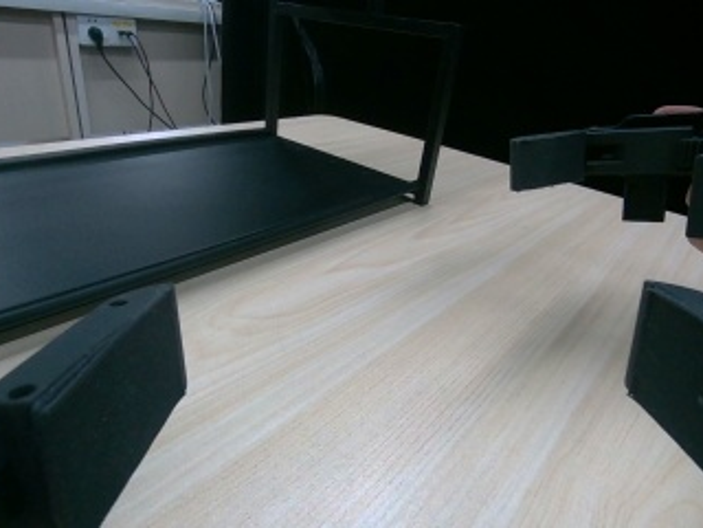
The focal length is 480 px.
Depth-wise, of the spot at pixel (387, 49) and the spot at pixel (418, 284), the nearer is the spot at pixel (418, 284).
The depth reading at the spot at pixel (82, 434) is 0.063 meters.
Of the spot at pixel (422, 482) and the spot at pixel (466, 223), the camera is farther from the spot at pixel (466, 223).
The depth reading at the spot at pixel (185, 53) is 1.643 meters.
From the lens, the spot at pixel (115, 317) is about 0.077 meters away.
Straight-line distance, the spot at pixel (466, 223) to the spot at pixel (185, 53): 1.575 meters.
